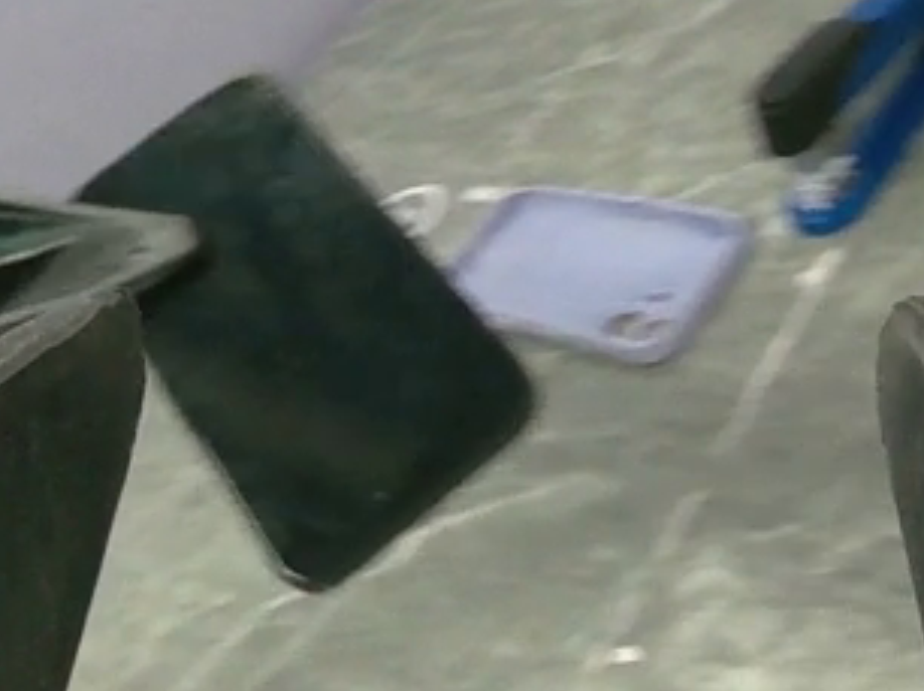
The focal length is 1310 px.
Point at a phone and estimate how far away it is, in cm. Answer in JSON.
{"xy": [315, 318], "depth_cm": 31.9}
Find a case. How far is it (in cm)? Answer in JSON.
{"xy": [611, 270], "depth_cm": 56.9}
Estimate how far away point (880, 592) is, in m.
0.388
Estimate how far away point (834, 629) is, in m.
0.387
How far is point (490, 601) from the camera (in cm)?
46.5
